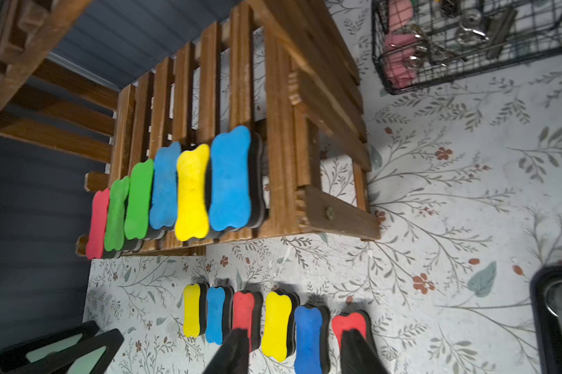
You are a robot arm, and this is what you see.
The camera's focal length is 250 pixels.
Horizontal alignment with the yellow eraser seen at [196, 290] requires moving which way, left or right? Reply in plain English. -> That's left.
how far is the blue eraser seen at [311, 317] in front of gripper along the direction its pointing
Reply in plain English. -> 14.0 cm more.
Which direction and how far sideways to align the fingertips with the blue eraser seen at [311, 317]? Reply in plain English. -> 1.6 cm to the right or so.
How far ahead of your fingertips is the red eraser seen at [101, 199], counting only the way the gripper faces? Reply in plain English. -> The red eraser seen at [101, 199]: 18.8 cm.
How far is the yellow eraser seen at [196, 290] beyond where the jaws currently end, along the gripper axis? Reply in plain English. -> Something like 23.5 cm.
